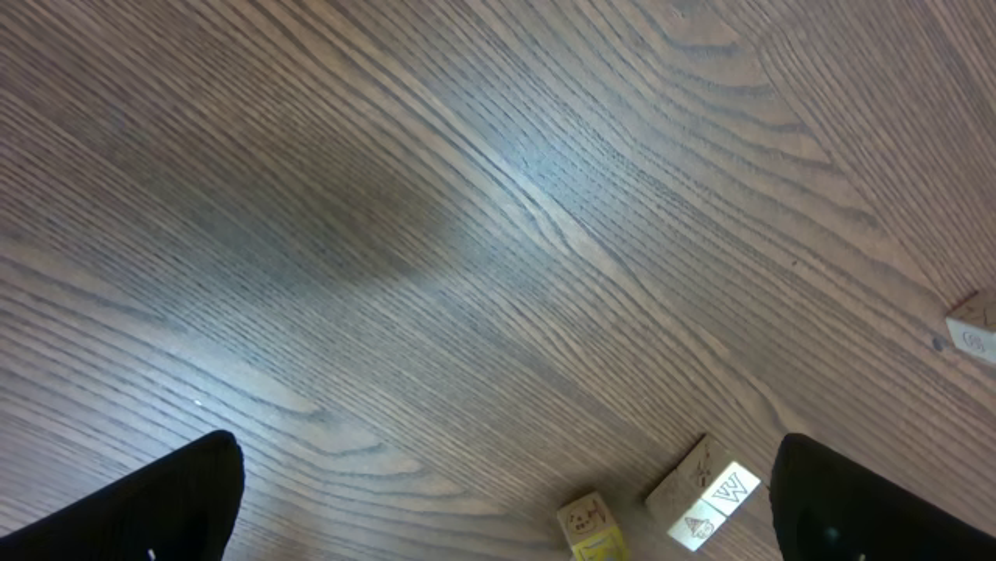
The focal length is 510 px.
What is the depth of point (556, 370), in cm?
28.9
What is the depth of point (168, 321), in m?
0.240
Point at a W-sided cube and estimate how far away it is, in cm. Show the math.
Position in the image: (693, 501)
Endpoints: (668, 529), (732, 459)
Span in the image = √((732 − 668)² + (529 − 459)²) = 95 px
Actual span ≈ 5.8 cm
Depth = focal length × actual span / span in the image = 510 × 5.8 / 95 = 31.1 cm
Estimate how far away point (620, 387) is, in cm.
30.2
